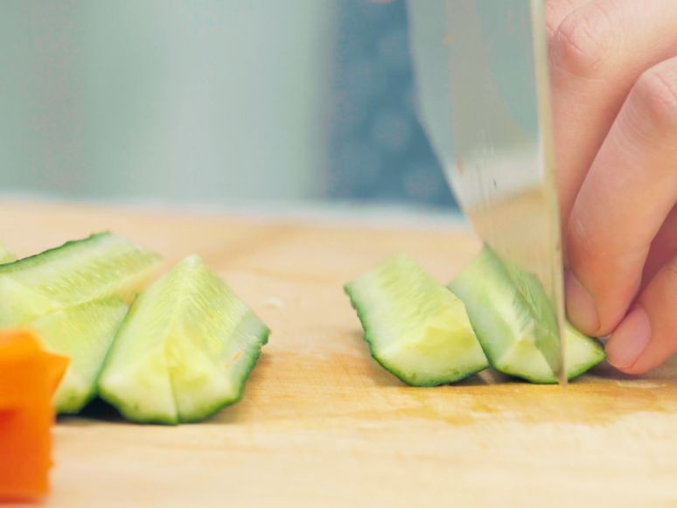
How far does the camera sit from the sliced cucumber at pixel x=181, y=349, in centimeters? 26.3 centimetres
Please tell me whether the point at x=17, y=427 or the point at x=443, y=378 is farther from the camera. the point at x=443, y=378
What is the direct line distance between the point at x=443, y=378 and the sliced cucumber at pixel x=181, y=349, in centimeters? 5.4 centimetres
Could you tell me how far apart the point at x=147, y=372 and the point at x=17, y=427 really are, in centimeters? 3.1 centimetres
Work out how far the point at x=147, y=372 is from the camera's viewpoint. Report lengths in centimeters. 25.7 centimetres
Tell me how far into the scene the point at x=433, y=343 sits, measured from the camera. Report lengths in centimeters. 28.7 centimetres
